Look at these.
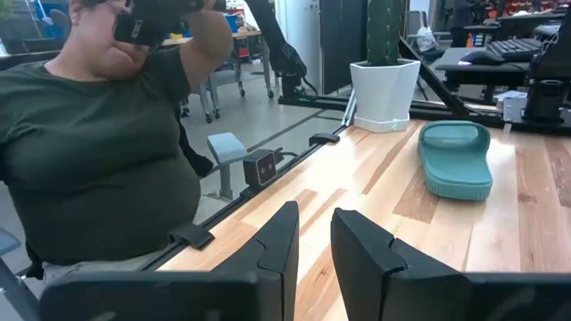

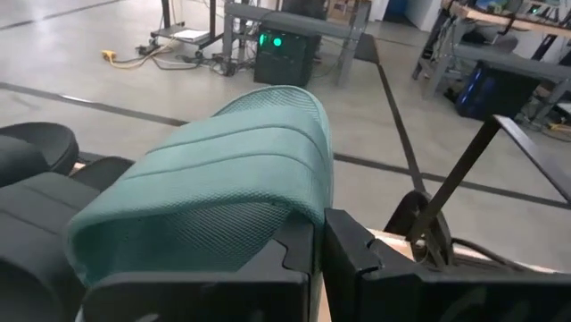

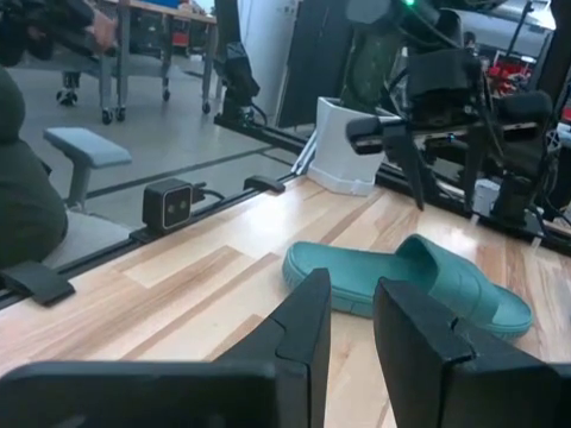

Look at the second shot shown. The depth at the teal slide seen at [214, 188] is 10.1 cm.
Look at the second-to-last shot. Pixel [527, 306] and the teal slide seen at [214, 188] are 8.6 cm apart.
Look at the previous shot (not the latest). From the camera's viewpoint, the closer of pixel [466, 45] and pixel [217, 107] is pixel [217, 107].
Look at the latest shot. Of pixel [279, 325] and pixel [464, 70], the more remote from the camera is pixel [464, 70].
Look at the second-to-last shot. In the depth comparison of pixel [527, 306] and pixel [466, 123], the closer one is pixel [527, 306].
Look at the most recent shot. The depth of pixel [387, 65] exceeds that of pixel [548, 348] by 21.8 cm.
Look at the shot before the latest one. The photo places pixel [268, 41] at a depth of 252.4 cm.
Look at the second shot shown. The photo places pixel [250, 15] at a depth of 253.3 cm.
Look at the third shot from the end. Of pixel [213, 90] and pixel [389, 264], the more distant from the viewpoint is pixel [213, 90].
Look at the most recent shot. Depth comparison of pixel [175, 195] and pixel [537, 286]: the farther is pixel [537, 286].
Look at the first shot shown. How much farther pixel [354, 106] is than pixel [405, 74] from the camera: 10.4 cm.
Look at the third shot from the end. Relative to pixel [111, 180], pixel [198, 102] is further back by 331.8 cm.
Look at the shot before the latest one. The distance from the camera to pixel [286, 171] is 10.5 cm.
